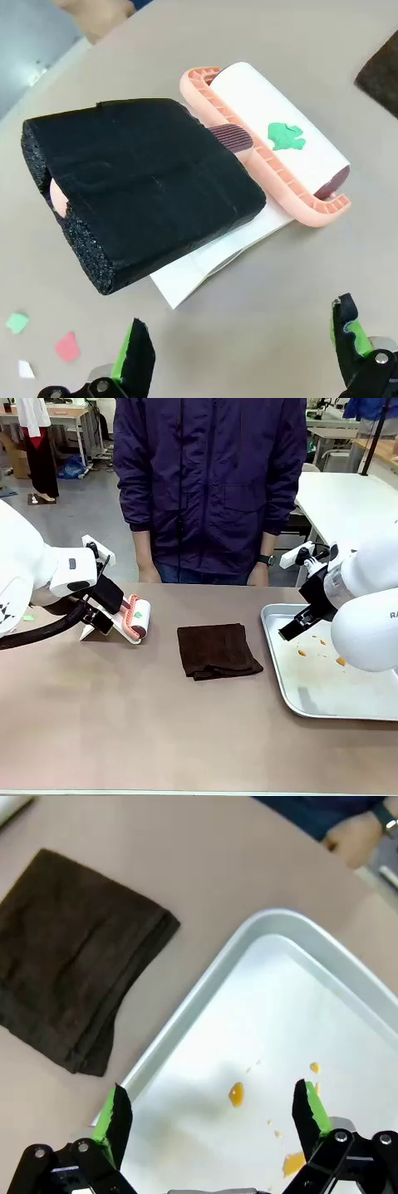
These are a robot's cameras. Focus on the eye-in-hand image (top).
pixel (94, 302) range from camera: 23.9 cm.
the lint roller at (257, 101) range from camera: 20.1 cm.
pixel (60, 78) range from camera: 28.7 cm.
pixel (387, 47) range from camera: 24.7 cm.
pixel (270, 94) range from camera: 20.2 cm.
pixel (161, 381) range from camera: 22.3 cm.
